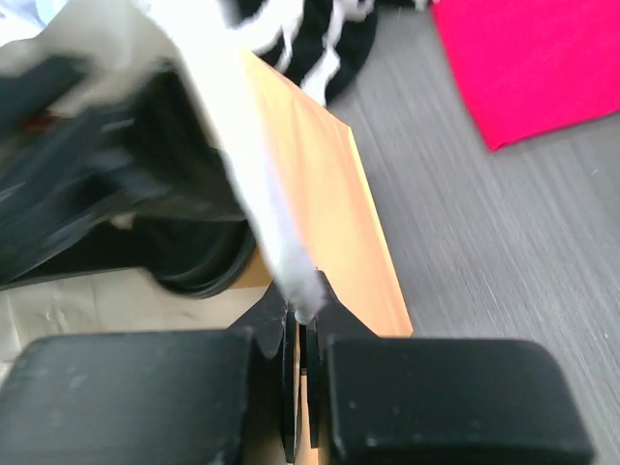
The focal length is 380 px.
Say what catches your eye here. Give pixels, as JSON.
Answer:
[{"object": "paper bag", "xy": [329, 203]}]

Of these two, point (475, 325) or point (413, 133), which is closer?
point (475, 325)

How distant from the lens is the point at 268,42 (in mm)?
390

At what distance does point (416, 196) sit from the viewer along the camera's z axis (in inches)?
17.24

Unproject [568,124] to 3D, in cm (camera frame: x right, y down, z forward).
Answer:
(27.9, -11.7, 40.8)

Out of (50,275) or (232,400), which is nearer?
(232,400)

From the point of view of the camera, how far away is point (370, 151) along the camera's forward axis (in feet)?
1.49

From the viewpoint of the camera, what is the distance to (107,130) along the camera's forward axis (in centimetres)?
10.9

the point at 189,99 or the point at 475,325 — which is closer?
the point at 189,99

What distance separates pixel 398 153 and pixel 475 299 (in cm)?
18.7

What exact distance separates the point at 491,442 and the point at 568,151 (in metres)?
0.49

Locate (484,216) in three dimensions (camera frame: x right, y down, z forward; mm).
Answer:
(194, -17, 422)

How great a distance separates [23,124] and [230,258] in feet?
0.36

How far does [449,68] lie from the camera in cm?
45.8

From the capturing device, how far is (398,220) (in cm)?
43.6

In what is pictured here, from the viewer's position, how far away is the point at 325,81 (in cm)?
44.7

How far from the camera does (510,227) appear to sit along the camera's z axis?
0.42 m
